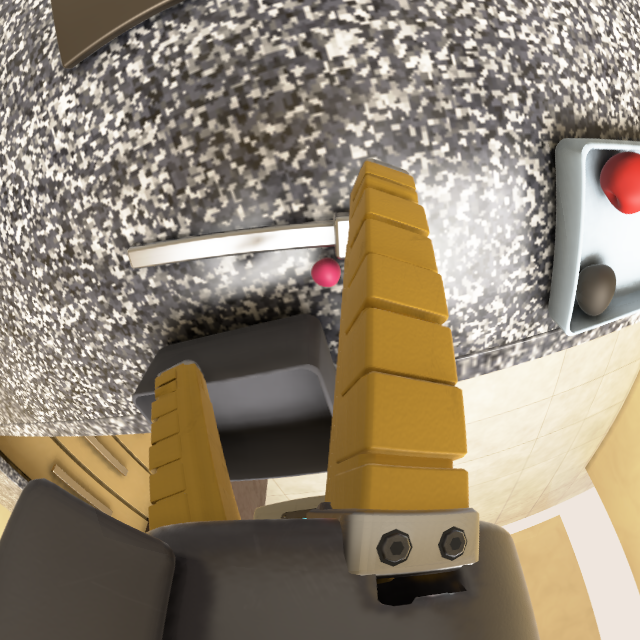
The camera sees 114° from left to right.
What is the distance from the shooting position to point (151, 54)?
0.121 m

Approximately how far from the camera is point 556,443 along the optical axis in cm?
195.7

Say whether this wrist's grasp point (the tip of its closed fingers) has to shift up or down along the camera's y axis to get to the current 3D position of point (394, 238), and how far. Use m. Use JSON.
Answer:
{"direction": "up", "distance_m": 0.028}

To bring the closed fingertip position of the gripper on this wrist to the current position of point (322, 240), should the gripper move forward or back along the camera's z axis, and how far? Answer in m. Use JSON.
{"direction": "forward", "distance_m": 0.042}

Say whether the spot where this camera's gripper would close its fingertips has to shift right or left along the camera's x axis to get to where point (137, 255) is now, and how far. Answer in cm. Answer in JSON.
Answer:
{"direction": "left", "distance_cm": 12.0}

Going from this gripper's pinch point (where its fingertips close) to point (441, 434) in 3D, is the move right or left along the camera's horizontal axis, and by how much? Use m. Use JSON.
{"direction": "right", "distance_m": 0.017}

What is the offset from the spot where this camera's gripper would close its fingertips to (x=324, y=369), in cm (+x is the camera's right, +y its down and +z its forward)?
(0.2, 1.8, 3.9)

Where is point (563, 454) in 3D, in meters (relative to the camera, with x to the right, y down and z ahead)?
(2.155, 1.190, 2.084)

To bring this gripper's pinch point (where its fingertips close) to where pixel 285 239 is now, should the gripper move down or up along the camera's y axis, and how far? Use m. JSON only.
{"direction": "up", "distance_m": 0.057}

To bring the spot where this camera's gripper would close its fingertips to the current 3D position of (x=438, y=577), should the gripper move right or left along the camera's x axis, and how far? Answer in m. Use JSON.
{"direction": "right", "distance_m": 0.017}

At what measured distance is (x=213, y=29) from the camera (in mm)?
118

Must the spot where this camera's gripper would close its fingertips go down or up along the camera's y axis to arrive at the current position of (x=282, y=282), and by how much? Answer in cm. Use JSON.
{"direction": "up", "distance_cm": 3.4}

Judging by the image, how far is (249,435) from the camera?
269 mm

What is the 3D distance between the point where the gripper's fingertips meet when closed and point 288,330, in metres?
0.057

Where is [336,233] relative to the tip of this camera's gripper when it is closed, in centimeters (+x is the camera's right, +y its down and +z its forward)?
(0.9, -5.8, 3.1)

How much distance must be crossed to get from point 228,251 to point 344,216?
7.2 centimetres

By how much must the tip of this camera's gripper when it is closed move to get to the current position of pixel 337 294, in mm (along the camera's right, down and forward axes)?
(11, -27, 69)

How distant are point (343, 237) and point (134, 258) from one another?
136 millimetres

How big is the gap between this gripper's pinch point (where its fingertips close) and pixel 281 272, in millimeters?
76
